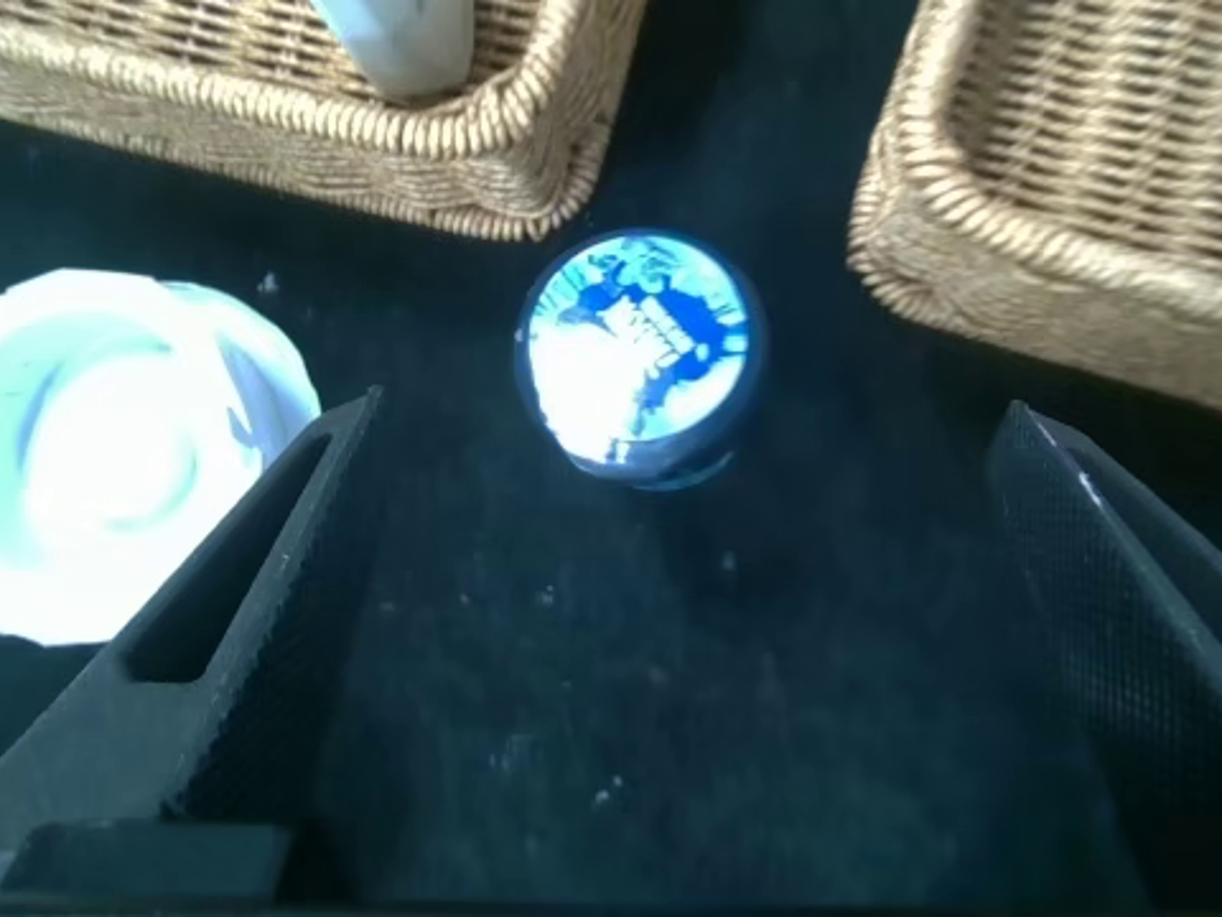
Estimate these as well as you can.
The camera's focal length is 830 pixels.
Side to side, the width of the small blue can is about 0.044 m.
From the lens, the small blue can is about 0.148 m away.
